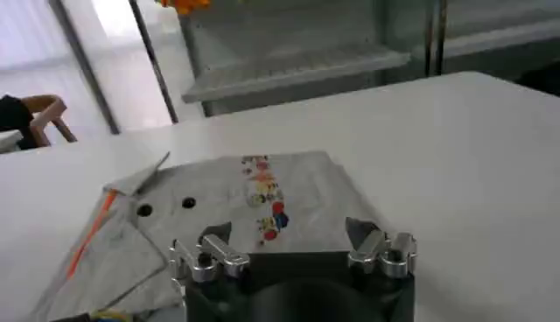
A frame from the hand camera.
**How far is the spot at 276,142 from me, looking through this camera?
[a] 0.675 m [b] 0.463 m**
[b]

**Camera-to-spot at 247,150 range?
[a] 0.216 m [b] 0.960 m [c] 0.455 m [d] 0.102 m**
[c]

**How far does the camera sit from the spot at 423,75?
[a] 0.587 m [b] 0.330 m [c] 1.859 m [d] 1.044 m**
[d]

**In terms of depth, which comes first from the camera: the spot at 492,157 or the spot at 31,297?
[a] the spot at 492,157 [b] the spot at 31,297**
[b]

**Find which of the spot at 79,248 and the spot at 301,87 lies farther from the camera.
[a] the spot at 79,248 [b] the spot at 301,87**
[b]

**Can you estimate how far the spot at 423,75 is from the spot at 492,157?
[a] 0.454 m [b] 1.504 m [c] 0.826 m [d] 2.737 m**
[c]

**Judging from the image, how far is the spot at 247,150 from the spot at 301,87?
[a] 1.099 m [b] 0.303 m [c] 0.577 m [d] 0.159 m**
[a]

